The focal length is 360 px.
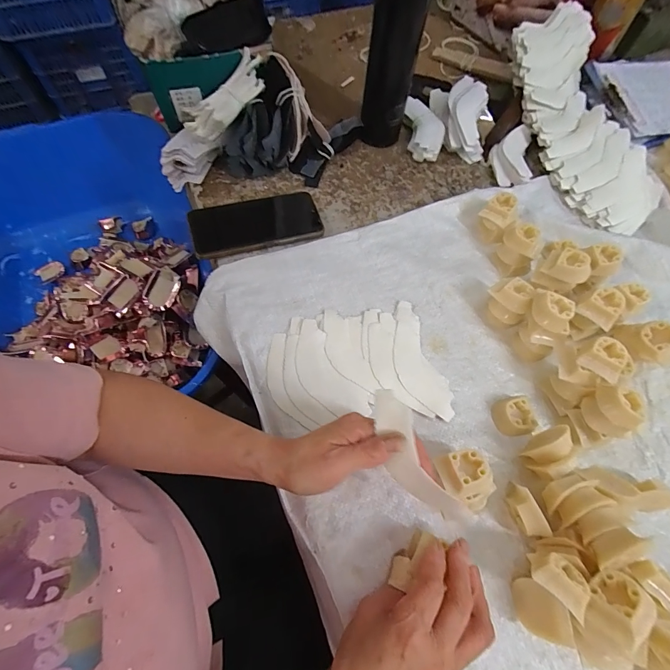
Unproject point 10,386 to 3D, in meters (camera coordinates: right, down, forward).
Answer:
(-0.229, 0.036, 0.256)

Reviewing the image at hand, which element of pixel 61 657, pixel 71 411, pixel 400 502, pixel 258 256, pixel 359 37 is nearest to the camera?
pixel 61 657

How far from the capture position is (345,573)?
31.2cm

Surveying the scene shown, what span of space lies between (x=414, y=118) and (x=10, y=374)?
0.604 meters

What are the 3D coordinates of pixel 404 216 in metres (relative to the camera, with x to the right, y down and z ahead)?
(0.095, -0.161, 0.493)

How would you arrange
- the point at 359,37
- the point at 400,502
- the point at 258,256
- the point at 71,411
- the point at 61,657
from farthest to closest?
the point at 359,37
the point at 258,256
the point at 400,502
the point at 71,411
the point at 61,657

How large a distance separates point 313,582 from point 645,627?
0.828 ft

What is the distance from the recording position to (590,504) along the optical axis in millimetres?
298

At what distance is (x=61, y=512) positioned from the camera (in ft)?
0.740

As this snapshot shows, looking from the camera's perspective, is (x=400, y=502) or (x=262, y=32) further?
(x=262, y=32)

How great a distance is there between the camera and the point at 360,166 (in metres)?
0.541

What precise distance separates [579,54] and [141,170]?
792mm

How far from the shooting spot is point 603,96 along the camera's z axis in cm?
57.6

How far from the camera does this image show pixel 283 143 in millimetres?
499

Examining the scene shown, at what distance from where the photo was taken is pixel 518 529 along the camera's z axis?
13.07 inches

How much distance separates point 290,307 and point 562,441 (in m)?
0.302

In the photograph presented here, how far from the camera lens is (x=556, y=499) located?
1.016 ft

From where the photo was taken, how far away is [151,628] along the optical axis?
0.260 meters

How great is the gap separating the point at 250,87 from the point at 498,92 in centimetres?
43.1

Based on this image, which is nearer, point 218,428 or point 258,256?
point 218,428

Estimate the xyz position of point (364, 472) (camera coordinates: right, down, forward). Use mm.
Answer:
(28, 131, 345)

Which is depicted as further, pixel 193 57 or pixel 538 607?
pixel 193 57

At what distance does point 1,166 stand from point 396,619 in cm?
91.8
